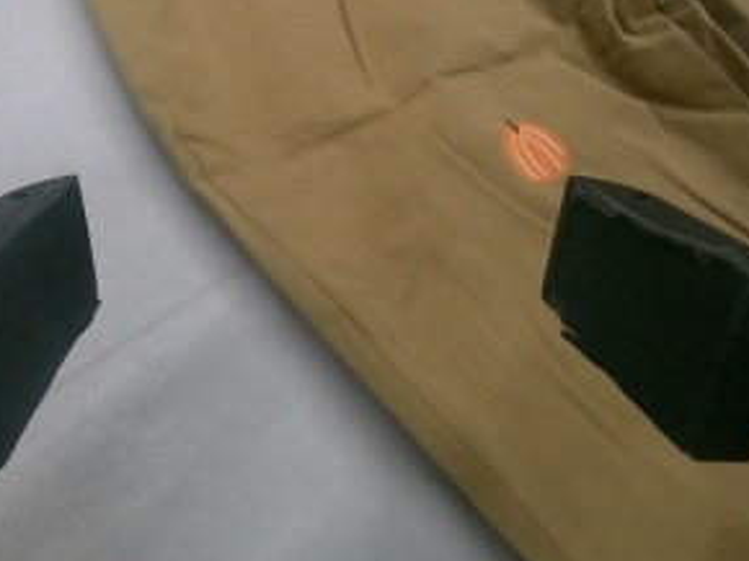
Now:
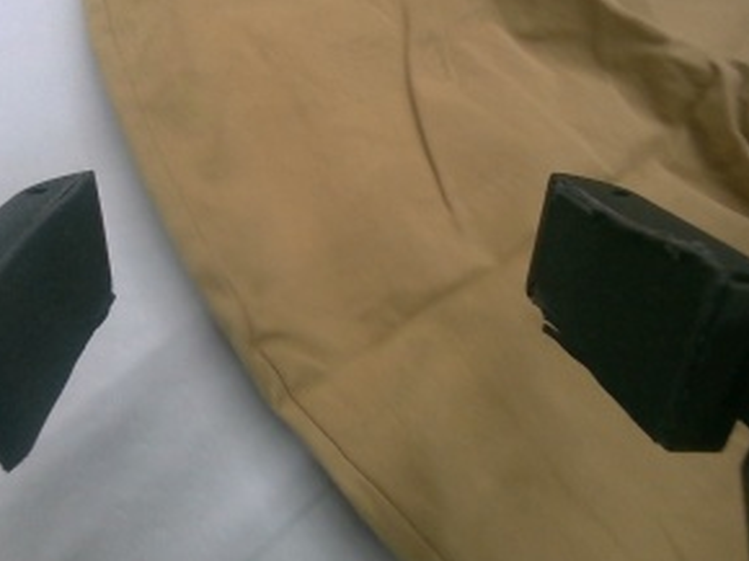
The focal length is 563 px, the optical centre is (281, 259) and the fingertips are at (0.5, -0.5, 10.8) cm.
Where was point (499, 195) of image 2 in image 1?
[405, 58]
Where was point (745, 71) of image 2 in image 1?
out of view
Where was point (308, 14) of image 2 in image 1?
out of view
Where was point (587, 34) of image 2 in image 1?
out of view
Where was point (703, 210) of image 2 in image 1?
[588, 87]
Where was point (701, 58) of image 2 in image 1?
out of view
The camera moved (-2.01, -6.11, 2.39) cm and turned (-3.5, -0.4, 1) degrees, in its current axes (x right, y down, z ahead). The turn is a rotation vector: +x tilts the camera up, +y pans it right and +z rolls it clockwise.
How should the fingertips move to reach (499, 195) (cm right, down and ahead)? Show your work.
In image 1: (405, 58)
Lens distortion: small
With the camera's turn undone = (405, 58) rotated by (3.5, 0.4, -1) degrees = (408, 16)
Parallax in y = 16 - 195 = -179 px
Pixels from centre = 16 - 259 = -243 px
Depth = (focal length × move down - pixels from centre × move ahead) / parallax = (563 × (-6.11) - (-243) × 2.39) / (-179) = (-3439.93 - (-580.77)) / (-179) = -2859.16 / (-179) = 16.0 cm
Right of the camera = (x - centre x) × depth / focal length = (499 - 281) × 16.0 / 563 = 6.2 cm
Down from the camera = (y - centre y) × depth / focal length = (195 - 259) × 16.0 / 563 = -1.8 cm
From the fingertips = (right, down, depth) - fingertips = (6.2, -1.8, 16.0) - (0.5, -0.5, 10.8) = (5.7, -1.3, 5.2) cm
Would the fingertips close on that exact spot? no
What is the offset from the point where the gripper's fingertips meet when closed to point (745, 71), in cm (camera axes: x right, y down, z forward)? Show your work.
In image 1: out of view, so can't triangulate
Depth ≈ 16.8 cm
Right of the camera ≈ 14.0 cm
Down from the camera ≈ -5.7 cm
From the fingertips = (right, down, depth) - fingertips = (14.0, -5.7, 16.8) - (0.5, -0.5, 10.8) = (13.5, -5.2, 6.0) cm
Would the fingertips close on that exact spot? no
